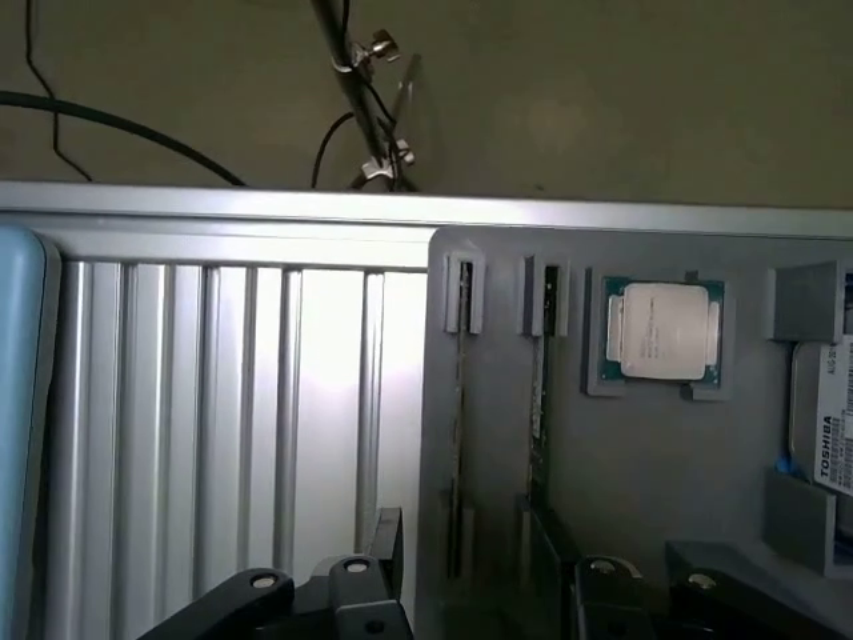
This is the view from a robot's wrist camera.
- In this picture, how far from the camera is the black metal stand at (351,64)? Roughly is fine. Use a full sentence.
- The black metal stand at (351,64) sits 427 mm from the camera.
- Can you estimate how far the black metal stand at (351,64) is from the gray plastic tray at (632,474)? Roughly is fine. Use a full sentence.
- In the real scene, the gray plastic tray at (632,474) and the black metal stand at (351,64) are separated by 372 mm, point to point.
